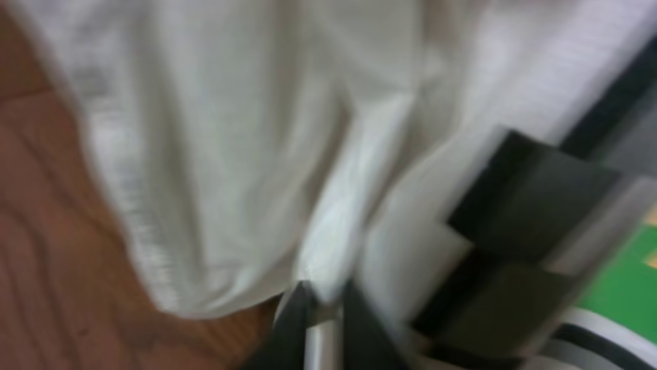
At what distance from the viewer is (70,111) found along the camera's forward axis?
523 mm

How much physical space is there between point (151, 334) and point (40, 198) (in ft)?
0.767

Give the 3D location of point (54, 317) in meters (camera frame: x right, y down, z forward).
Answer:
(-0.215, 0.106, 0.262)

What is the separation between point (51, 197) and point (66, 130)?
0.165 metres

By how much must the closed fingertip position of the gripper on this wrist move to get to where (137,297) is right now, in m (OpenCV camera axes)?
(-0.159, 0.061, 0.184)

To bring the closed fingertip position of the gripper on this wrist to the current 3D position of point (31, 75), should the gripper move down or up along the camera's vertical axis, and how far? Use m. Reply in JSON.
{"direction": "up", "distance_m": 0.208}

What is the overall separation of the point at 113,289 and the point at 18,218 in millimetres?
157

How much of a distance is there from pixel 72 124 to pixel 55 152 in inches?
2.99

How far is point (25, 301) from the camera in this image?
271 mm

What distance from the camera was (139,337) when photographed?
0.253 m

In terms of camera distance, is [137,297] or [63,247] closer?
[137,297]

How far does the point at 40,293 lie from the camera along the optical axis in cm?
27.7

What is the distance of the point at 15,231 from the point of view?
328 mm

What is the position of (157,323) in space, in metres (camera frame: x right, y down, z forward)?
(-0.133, 0.111, 0.262)

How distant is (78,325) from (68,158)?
260mm

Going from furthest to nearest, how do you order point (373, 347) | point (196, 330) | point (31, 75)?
point (31, 75) > point (196, 330) > point (373, 347)

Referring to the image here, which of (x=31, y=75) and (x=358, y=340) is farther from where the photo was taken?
(x=31, y=75)

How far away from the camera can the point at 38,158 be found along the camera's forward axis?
1.385ft

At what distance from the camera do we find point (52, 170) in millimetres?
407

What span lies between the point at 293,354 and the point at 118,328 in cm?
26.6

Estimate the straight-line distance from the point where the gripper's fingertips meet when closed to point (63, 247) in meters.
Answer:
0.336

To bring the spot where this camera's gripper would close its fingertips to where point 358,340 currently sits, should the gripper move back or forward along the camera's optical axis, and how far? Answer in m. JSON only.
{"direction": "back", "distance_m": 0.033}

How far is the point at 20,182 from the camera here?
0.385 meters

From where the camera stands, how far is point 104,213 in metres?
0.353

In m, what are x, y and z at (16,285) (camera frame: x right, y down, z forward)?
(-0.263, 0.087, 0.282)

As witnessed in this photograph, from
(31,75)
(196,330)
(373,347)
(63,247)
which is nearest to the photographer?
(373,347)
